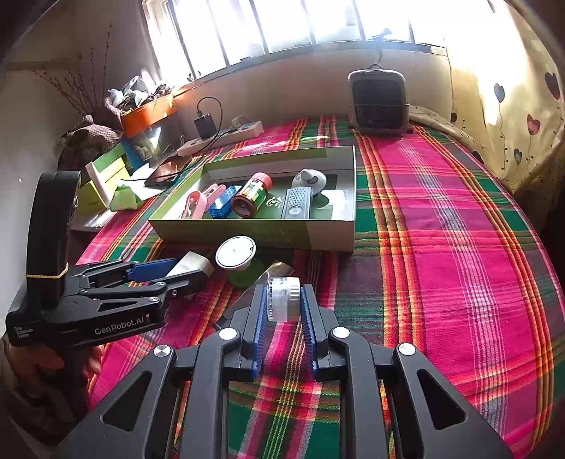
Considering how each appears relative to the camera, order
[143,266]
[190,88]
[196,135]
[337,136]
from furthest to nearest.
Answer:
[196,135] → [190,88] → [337,136] → [143,266]

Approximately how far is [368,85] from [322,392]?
44.2cm

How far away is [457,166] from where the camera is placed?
237 mm

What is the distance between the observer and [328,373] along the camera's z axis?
0.063m

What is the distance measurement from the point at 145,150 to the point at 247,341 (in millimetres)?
784

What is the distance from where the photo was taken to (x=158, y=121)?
0.565m

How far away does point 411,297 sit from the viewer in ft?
0.443

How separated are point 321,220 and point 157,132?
716mm

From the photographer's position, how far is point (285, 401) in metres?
0.106

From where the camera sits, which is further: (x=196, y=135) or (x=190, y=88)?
(x=196, y=135)

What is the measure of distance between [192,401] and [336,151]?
0.936 feet

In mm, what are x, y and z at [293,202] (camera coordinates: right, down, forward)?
(12, -33, 209)

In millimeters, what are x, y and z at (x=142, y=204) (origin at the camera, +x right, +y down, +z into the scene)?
(-290, -68, 383)

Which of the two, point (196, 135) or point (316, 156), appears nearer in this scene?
point (316, 156)

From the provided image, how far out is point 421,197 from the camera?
0.684ft

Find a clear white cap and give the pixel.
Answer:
(283, 298)

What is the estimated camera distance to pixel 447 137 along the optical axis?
0.322 meters

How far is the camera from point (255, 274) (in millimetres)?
181
